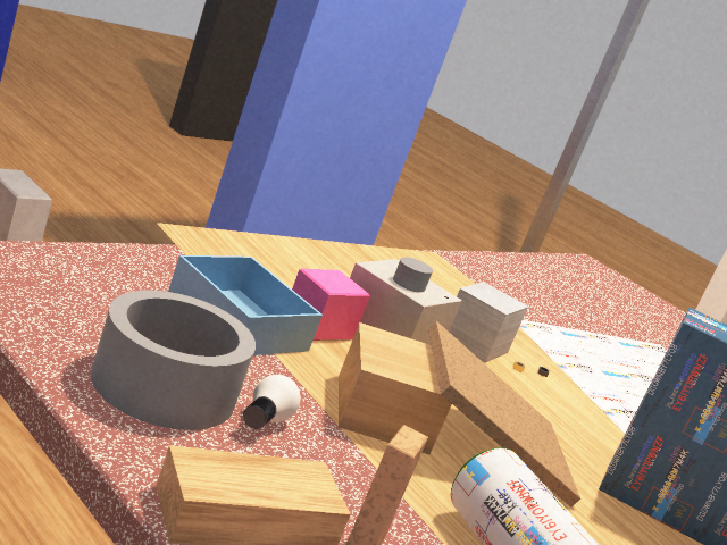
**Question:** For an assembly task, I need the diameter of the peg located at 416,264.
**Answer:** 3.0 cm

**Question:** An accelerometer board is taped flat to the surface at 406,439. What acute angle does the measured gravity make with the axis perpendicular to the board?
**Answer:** 0 degrees

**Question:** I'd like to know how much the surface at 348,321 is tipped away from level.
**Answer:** 90 degrees

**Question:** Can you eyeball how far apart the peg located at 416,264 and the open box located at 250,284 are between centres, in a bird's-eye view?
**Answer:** 14.5 cm

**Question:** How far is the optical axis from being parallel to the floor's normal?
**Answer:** 71 degrees

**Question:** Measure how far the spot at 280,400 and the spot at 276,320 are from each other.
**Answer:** 11.1 cm

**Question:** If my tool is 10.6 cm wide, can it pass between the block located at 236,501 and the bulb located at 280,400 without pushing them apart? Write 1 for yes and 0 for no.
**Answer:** 0

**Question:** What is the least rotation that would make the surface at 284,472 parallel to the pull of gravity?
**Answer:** 90 degrees

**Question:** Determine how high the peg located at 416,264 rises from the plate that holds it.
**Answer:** 1.9 cm

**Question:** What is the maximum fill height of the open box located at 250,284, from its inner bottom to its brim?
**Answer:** 3.2 cm

